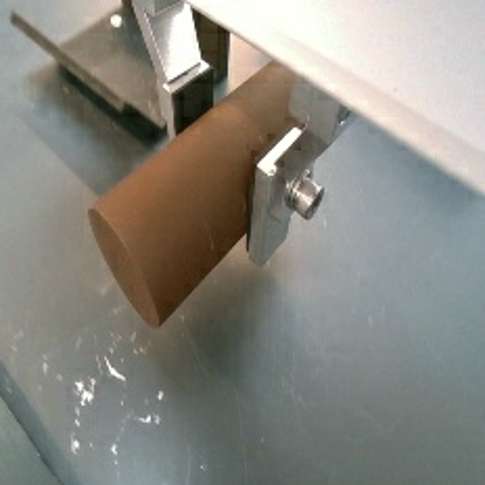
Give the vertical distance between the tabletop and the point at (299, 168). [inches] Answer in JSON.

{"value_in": 3.2}

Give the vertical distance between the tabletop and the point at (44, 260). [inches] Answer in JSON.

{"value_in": 0.0}

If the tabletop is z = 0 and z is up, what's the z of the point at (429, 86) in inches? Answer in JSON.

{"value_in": 4.9}

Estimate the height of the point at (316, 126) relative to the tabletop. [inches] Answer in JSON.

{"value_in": 3.6}

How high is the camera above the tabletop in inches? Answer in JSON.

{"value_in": 6.1}

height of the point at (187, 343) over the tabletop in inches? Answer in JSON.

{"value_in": 0.0}

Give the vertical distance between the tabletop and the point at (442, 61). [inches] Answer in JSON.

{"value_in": 5.0}

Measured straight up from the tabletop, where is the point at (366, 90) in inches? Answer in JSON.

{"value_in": 4.7}

